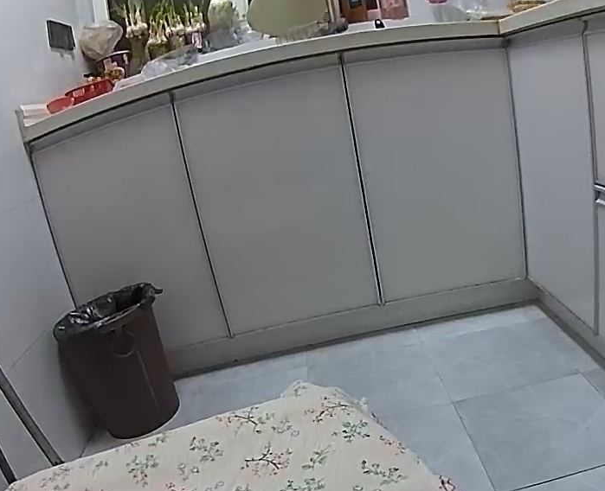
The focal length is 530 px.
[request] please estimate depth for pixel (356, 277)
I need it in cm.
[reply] I'd say 135.0 cm.
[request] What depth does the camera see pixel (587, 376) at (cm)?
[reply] Pixel (587, 376) sits about 98.5 cm away.
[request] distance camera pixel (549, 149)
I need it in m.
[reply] 1.079 m, roughly.
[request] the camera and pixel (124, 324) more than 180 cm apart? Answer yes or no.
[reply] no
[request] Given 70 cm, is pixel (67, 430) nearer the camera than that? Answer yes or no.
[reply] no
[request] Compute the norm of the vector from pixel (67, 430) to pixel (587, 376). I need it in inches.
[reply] Estimated: 46.9 in.
